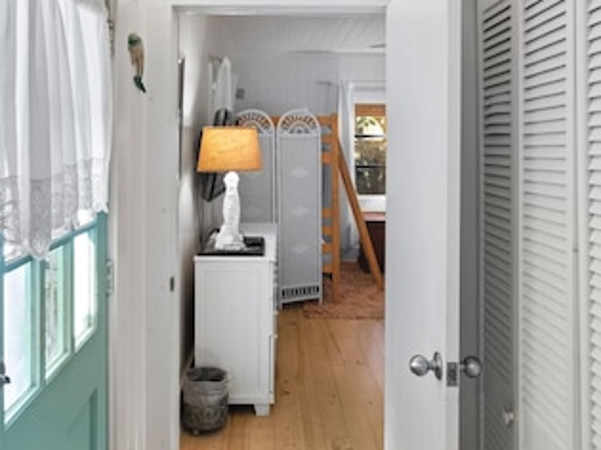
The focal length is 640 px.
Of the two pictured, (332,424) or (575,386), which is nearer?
(575,386)

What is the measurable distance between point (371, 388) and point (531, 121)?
104 inches

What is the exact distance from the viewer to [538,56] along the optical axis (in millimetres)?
1477

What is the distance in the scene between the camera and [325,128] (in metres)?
5.96

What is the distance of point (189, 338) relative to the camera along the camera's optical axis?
3889mm

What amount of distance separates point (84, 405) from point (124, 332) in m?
0.36

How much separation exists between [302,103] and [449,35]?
5224 mm

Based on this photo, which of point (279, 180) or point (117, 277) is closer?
point (117, 277)

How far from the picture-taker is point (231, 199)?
368 centimetres

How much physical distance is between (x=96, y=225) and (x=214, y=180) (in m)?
2.54

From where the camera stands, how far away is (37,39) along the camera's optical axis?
119 cm

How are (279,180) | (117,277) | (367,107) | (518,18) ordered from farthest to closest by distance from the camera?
(367,107) > (279,180) > (117,277) > (518,18)

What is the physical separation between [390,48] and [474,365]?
1.16 metres

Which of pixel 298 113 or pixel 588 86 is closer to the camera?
pixel 588 86

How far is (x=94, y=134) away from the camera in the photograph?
156 centimetres

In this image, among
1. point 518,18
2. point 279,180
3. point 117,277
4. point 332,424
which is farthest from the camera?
point 279,180

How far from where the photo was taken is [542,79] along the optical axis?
1.46 meters

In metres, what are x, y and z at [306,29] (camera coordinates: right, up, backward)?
(0.04, 1.65, -5.31)

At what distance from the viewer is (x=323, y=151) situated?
610cm

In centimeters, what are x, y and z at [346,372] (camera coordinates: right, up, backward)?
(28, -93, -412)

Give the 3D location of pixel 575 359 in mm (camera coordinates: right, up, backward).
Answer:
(540, -264, -1326)

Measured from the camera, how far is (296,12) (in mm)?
2390

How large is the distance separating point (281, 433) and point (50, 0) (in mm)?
2527
